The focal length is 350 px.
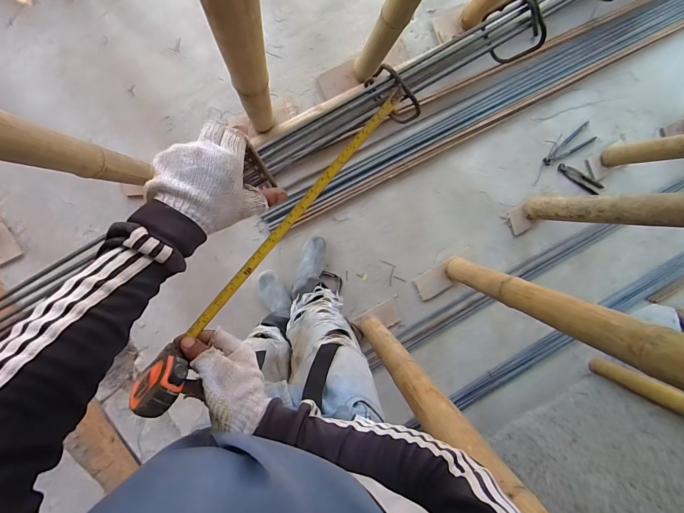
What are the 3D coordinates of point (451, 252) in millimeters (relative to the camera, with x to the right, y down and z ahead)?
(442, -17, 1408)

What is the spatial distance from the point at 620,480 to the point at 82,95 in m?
2.208

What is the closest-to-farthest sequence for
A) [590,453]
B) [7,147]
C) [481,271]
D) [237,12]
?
[237,12], [7,147], [481,271], [590,453]

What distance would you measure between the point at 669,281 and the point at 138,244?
70.28 inches

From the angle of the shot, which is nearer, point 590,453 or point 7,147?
point 7,147

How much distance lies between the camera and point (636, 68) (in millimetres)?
1396

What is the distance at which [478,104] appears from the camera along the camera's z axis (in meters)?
1.336

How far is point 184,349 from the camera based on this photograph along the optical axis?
15.85 inches

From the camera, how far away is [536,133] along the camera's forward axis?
1.379m

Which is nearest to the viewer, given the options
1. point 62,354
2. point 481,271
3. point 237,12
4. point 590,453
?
point 62,354

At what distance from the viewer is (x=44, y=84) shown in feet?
3.866

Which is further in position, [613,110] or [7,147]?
[613,110]

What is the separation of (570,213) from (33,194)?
1.867m

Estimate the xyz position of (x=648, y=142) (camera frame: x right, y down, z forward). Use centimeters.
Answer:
(106.9, -39.6, 121.2)

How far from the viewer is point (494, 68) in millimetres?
1293

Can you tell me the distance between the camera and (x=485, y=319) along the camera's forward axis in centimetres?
146.6

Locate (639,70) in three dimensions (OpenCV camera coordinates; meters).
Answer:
(1.192, -0.745, 1.392)

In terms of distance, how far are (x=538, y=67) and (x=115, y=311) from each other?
161.2 centimetres

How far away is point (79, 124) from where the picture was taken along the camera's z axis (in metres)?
1.220

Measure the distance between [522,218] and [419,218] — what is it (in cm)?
41.3

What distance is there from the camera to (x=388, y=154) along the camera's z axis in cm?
132.8

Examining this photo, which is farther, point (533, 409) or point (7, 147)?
point (533, 409)

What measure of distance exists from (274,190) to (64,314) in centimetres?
24.0
